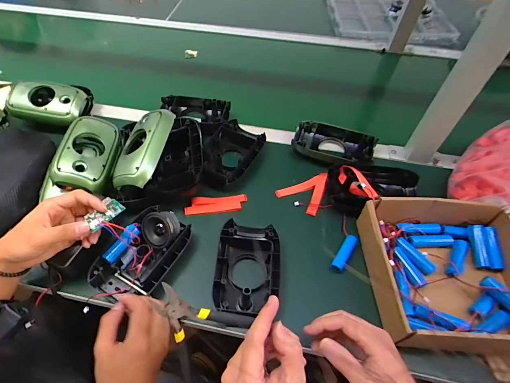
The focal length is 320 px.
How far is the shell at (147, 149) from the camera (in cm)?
55.3
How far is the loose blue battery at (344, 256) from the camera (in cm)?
50.7
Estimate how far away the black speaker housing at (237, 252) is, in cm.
49.0
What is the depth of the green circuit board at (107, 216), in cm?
44.0
